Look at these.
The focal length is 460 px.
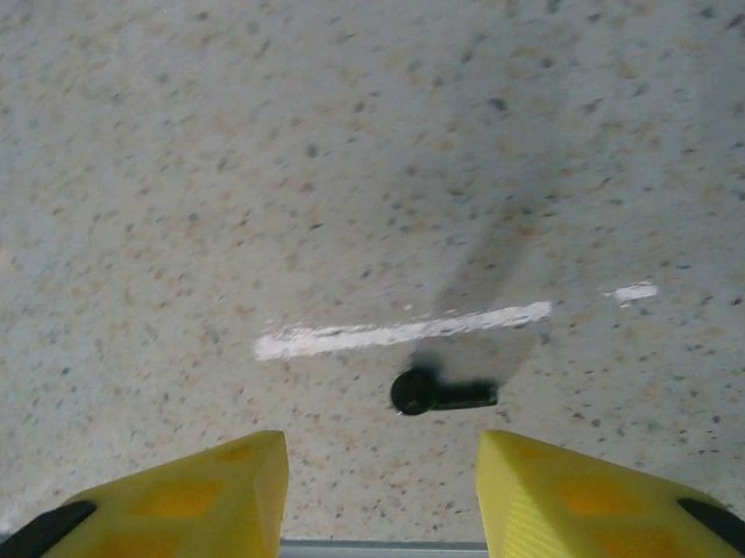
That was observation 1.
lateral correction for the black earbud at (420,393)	right
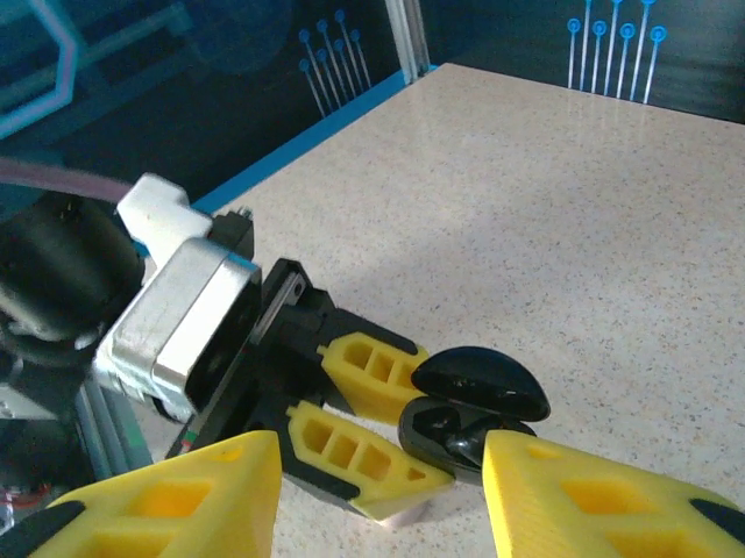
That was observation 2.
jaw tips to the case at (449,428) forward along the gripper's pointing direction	4.6cm
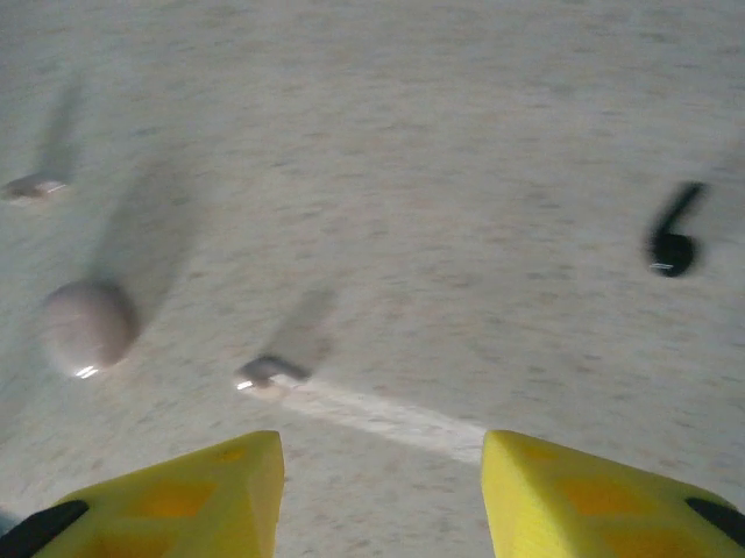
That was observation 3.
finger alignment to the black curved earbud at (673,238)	right by 10.4cm; up by 1.6cm
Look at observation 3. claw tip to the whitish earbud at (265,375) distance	13.0cm
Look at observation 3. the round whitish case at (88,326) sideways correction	left by 14.4cm
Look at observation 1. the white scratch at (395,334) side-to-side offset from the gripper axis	right by 0.5cm
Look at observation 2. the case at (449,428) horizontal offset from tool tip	right by 2.3cm
